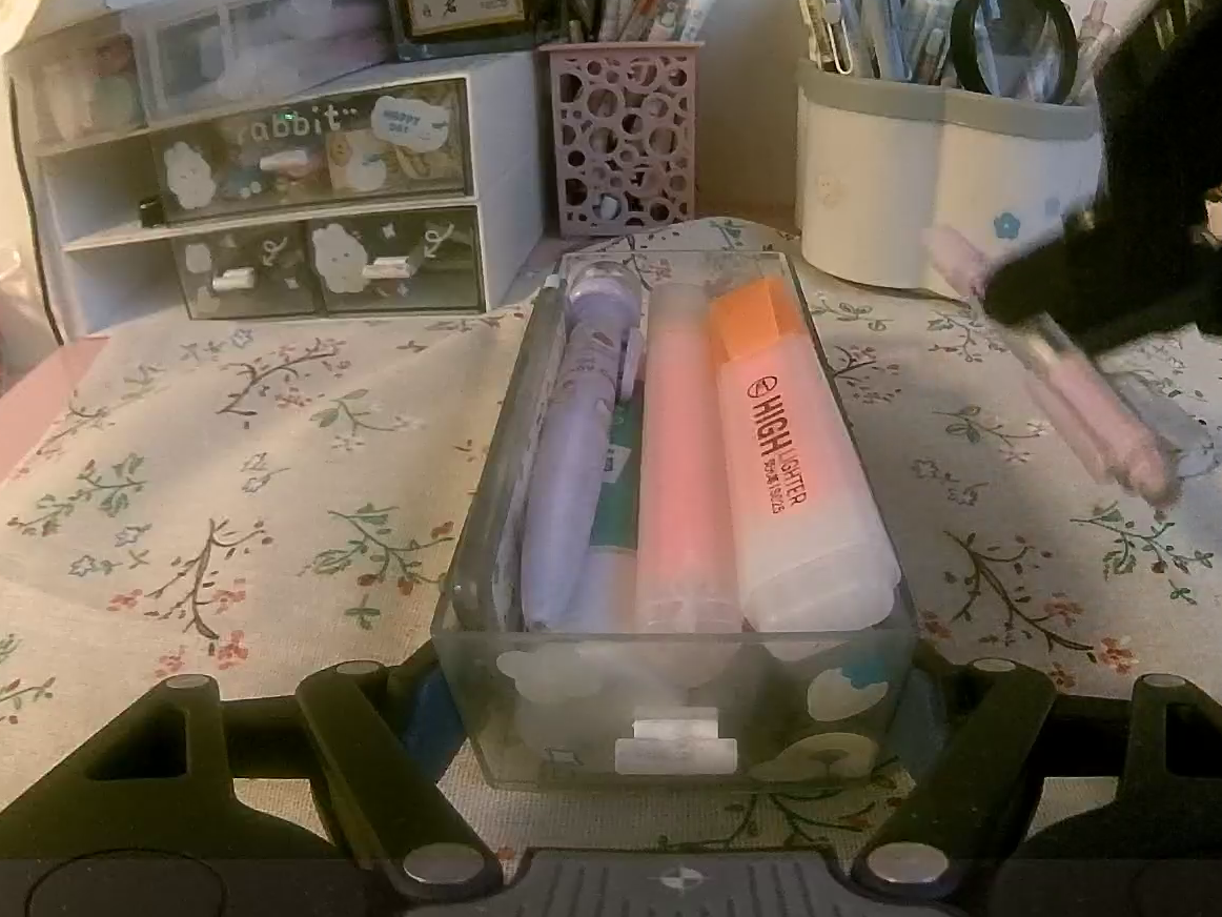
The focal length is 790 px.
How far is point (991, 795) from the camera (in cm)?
6.7
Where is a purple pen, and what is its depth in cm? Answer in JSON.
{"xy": [604, 298], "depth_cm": 19.1}
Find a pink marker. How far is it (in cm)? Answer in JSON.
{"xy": [1077, 398], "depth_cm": 14.8}
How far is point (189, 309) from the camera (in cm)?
29.2
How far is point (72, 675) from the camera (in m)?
0.138
